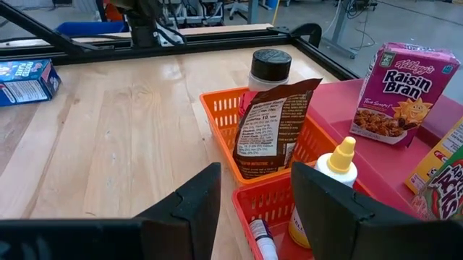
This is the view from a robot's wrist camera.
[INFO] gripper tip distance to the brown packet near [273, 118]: 11.2 centimeters
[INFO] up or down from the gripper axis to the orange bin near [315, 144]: down
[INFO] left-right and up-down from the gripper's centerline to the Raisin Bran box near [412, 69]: 18.9 centimeters right, then 2.9 centimeters up
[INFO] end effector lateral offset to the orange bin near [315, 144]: 8.2 centimeters right
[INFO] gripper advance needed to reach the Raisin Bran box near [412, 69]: 16.9 centimeters
